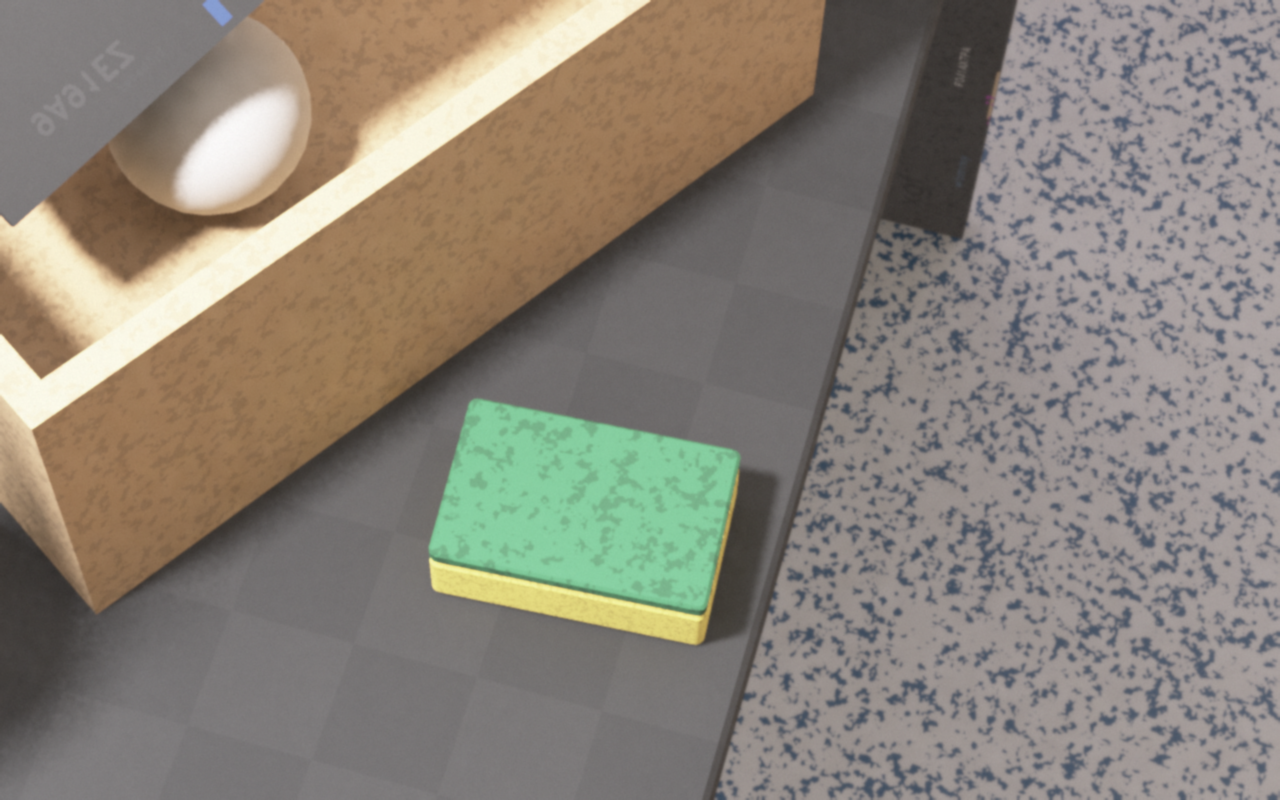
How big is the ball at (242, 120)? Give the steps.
Actual span ≈ 6.3 cm
Edges: (155, 199), (300, 68)
Span in the image = √((300 - 155)² + (199 - 68)²) = 195 px
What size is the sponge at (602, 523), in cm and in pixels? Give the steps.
Actual span ≈ 8.6 cm
Edges: (445, 491), (723, 548)
Span in the image = √((723 - 445)² + (548 - 491)²) = 284 px
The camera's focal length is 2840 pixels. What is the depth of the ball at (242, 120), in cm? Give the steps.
Distance from the camera = focal length × actual span / span in the image = 2840 × 6.3 / 195 = 91.8 cm
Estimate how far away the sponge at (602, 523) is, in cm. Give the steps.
Distance from the camera = focal length × actual span / span in the image = 2840 × 8.6 / 284 = 86.0 cm
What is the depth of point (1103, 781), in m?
1.815
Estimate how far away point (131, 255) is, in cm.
93.0
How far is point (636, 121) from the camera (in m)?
0.890
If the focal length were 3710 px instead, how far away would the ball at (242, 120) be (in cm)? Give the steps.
Distance from the camera = focal length × actual span / span in the image = 3710 × 6.3 / 195 = 119.9 cm
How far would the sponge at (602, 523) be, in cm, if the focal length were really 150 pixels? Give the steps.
Distance from the camera = focal length × actual span / span in the image = 150 × 8.6 / 284 = 4.5 cm
